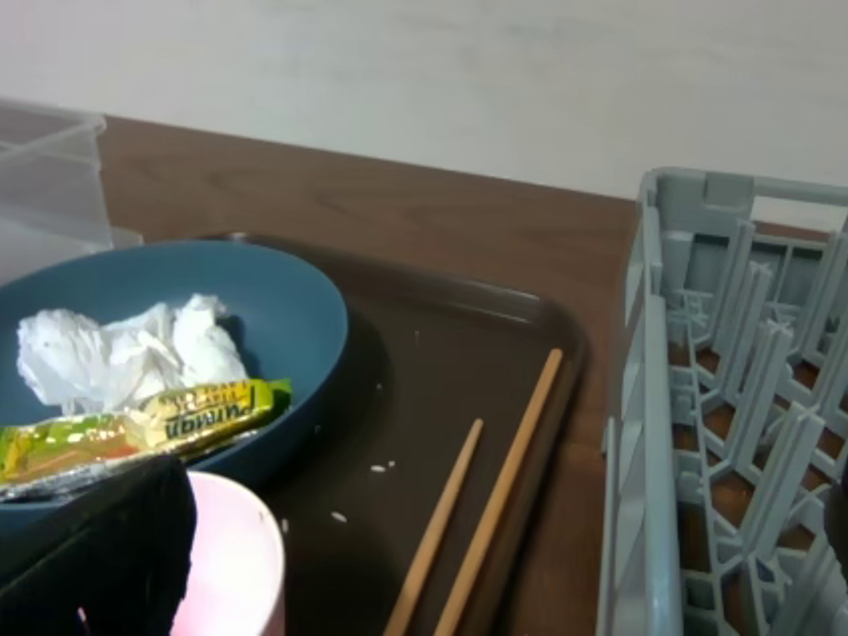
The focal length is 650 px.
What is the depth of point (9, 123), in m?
0.441
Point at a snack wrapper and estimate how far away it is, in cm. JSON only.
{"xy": [47, 458], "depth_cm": 27.8}
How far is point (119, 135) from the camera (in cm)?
69.4
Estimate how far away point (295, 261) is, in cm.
37.8
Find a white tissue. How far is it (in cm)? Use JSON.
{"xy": [95, 366], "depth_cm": 33.2}
